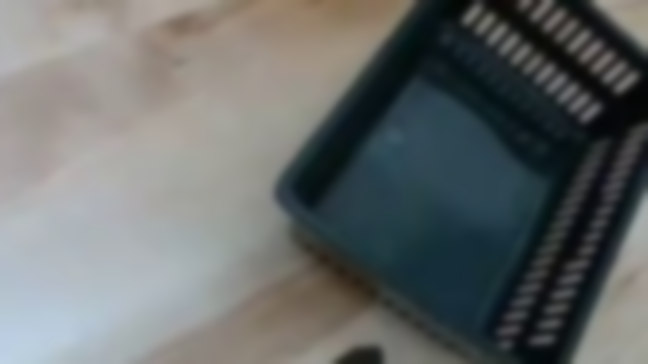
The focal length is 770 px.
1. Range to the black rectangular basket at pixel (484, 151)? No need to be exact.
around 33 cm
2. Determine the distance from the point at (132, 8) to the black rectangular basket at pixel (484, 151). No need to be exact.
around 15 cm
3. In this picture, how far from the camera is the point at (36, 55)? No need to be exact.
around 29 cm
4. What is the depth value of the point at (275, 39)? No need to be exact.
around 32 cm
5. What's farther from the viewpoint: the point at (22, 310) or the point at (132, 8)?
the point at (132, 8)
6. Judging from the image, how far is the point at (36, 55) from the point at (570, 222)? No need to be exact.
around 20 cm
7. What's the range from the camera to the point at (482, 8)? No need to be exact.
around 33 cm
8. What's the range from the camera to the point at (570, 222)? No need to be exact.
around 31 cm
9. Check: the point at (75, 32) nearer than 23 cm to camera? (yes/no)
no
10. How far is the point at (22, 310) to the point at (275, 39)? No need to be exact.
around 14 cm
